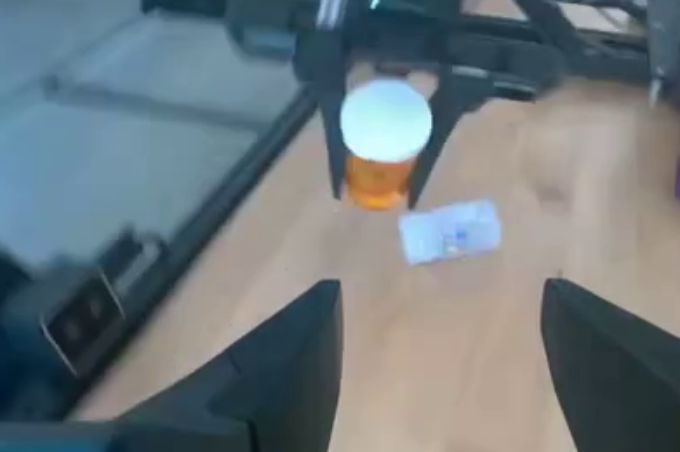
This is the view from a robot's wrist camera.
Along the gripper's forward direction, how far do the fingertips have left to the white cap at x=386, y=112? Around 18.0 centimeters
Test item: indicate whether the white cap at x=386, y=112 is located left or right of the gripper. Left
